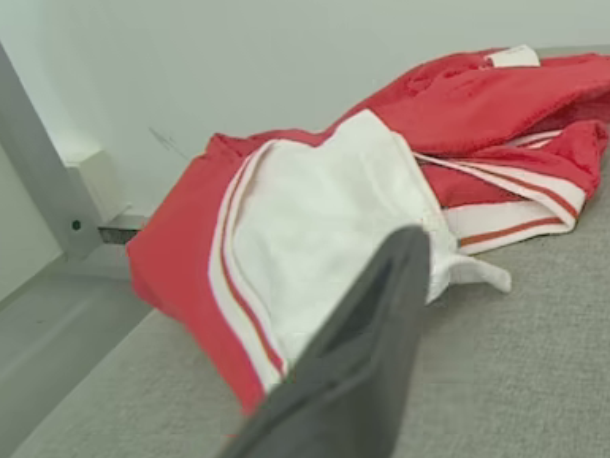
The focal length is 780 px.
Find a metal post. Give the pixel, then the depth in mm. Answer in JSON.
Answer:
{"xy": [13, 124], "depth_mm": 974}

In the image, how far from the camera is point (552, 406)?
247 millimetres

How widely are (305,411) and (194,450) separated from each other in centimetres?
22.9

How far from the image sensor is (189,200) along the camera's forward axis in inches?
14.75

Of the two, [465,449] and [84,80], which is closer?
[465,449]

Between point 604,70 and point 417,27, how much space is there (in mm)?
401

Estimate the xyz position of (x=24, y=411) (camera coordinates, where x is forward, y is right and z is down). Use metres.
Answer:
(1.032, -0.309, 0.211)

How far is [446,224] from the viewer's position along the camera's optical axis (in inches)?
12.70

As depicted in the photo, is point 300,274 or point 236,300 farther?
point 236,300

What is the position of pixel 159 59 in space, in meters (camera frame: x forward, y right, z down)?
(0.950, -0.153, -0.189)

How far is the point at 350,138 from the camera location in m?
0.350

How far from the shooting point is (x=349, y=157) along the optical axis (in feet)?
1.115

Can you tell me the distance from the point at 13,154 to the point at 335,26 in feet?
1.320

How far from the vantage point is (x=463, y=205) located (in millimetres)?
334

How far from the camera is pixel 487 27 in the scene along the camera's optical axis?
72.0 cm

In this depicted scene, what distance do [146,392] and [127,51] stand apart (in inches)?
27.07

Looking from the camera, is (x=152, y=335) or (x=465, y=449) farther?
(x=152, y=335)

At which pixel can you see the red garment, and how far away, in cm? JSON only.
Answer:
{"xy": [447, 145], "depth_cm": 35.6}

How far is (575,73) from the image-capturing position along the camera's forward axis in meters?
0.380
